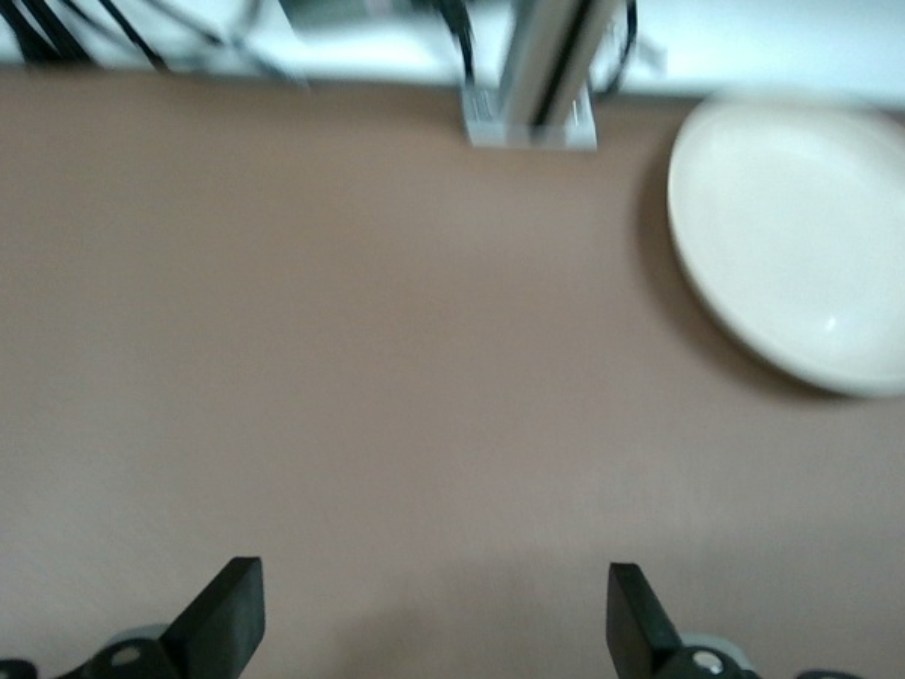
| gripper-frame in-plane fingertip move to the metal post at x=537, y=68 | Right: 1.7 inches, up: 8.2 inches. |
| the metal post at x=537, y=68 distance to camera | 12.1 inches. |
